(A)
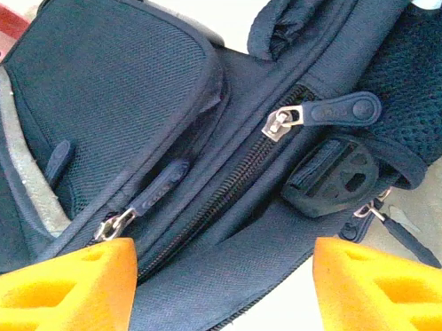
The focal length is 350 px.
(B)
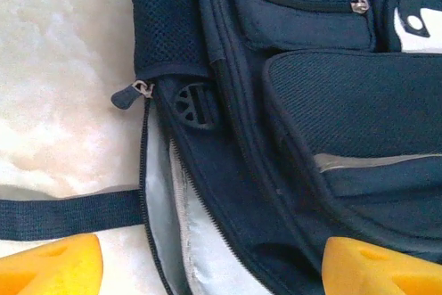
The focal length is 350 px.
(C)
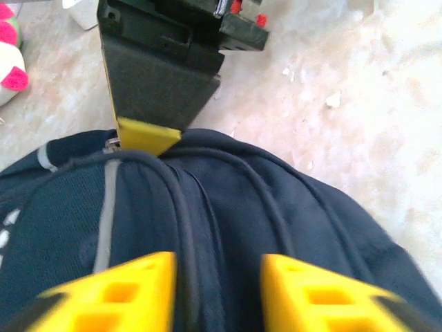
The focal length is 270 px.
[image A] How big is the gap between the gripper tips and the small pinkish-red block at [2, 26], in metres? about 0.431 metres
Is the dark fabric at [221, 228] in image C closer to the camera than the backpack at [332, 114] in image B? yes
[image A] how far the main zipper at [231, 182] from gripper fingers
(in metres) about 0.050 metres
